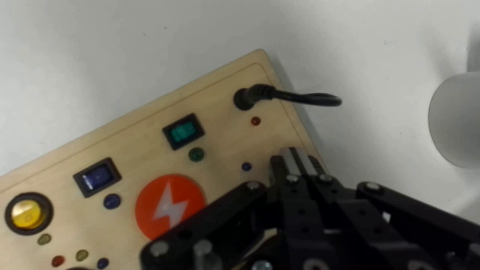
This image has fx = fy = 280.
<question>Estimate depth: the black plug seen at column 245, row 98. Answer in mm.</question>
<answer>161mm</answer>
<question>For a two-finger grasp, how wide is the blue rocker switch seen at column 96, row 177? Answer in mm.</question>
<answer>14mm</answer>
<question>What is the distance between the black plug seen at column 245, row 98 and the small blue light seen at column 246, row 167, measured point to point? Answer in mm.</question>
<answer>41mm</answer>
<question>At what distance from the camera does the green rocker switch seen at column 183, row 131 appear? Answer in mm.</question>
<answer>161mm</answer>
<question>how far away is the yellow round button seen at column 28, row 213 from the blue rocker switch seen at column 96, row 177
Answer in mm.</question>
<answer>38mm</answer>
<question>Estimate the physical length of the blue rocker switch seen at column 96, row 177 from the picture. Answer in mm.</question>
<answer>22mm</answer>
